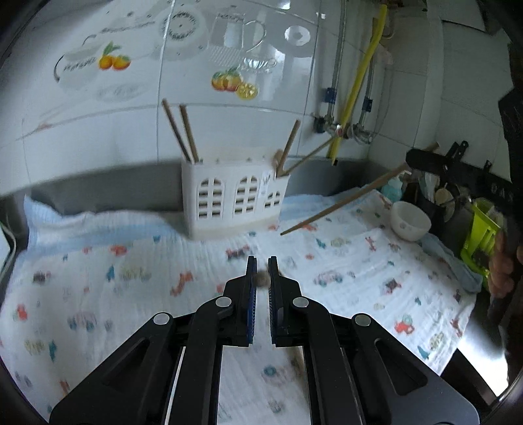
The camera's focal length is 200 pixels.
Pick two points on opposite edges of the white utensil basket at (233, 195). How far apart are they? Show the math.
Real span: about 15.5 cm
Edge pixels: (230, 148), (241, 232)
Apparent span = sqrt((241 - 230)^2 + (232 - 148)^2) = 85 px
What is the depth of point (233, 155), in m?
0.351
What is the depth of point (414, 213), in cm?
45.1
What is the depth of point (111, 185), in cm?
29.9
